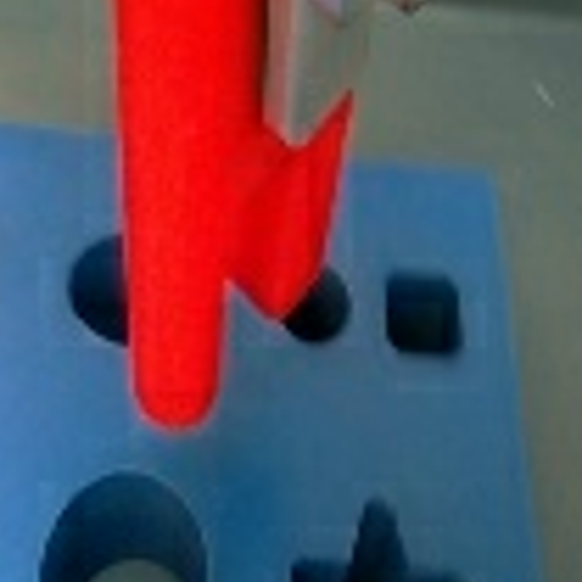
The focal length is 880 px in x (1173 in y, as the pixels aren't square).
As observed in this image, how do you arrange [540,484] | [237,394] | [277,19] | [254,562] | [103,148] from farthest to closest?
[540,484] → [103,148] → [237,394] → [254,562] → [277,19]

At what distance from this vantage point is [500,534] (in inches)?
9.64

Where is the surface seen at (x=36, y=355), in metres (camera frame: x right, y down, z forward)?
(-0.074, 0.014, 0.250)

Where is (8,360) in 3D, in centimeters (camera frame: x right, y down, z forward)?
(-8.2, 1.5, 24.8)

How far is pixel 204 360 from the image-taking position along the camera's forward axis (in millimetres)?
176

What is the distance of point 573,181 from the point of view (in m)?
0.37

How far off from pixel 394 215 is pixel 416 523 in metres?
0.08

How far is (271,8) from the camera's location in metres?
0.13

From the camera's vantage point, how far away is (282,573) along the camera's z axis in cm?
23.3

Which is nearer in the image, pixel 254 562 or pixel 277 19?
pixel 277 19

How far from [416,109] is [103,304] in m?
0.16

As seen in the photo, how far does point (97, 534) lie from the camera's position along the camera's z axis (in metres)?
0.26

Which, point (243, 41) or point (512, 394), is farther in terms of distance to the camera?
point (512, 394)

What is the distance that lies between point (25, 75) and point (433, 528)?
0.22m

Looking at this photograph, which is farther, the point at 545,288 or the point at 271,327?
the point at 545,288

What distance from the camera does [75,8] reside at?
14.94 inches

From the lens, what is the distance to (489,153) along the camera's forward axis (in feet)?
1.21

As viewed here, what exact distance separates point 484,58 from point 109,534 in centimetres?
23.2

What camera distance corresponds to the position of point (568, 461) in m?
0.31

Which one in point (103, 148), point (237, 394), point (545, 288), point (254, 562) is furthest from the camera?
point (545, 288)

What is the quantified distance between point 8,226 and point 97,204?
0.094 ft

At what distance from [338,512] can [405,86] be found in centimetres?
18.0

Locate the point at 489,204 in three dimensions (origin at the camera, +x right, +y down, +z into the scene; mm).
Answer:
(64, -22, 293)
